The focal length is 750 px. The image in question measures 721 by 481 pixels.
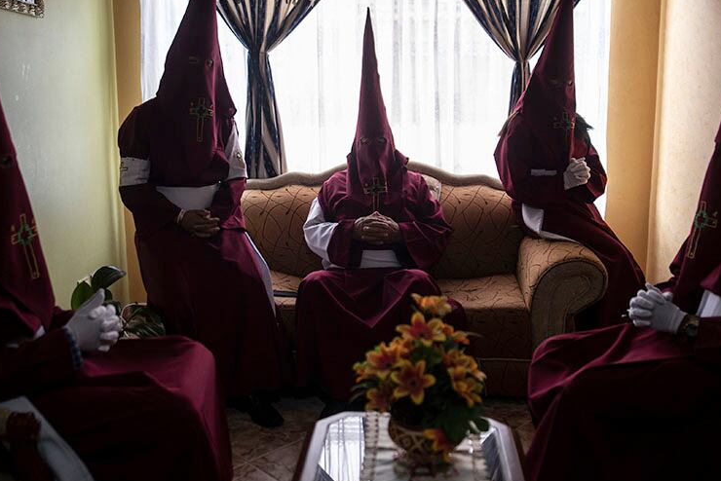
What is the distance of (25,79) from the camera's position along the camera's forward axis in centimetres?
314

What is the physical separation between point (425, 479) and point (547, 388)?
27.2 inches

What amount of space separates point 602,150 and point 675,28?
749 millimetres

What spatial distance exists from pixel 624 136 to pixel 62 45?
3.04m

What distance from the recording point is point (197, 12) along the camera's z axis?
3.05m

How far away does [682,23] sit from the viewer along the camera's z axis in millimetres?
3848

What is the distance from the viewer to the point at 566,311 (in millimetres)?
3176

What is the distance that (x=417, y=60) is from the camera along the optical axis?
415 centimetres

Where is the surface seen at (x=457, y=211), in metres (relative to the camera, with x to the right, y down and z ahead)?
(0.48, -0.14, 3.70)

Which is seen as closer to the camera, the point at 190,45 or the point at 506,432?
the point at 506,432

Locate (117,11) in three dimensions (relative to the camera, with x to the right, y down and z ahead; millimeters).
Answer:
(-1388, -1309, 4176)

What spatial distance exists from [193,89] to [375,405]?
1739 mm

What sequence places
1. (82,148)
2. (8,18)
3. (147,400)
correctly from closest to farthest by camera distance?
(147,400) → (8,18) → (82,148)

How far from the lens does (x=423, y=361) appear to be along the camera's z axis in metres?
1.79

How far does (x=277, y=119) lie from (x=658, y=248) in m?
2.25

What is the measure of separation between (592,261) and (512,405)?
2.32 ft

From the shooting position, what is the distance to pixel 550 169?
3503mm

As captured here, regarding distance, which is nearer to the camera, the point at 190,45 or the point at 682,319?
the point at 682,319

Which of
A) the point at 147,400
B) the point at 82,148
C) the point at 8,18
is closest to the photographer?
the point at 147,400

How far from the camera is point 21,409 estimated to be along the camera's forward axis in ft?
6.37

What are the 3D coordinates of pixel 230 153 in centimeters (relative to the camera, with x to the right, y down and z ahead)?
(-57, -38, 325)

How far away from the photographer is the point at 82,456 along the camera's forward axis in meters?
2.00

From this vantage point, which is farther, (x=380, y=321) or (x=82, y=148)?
(x=82, y=148)
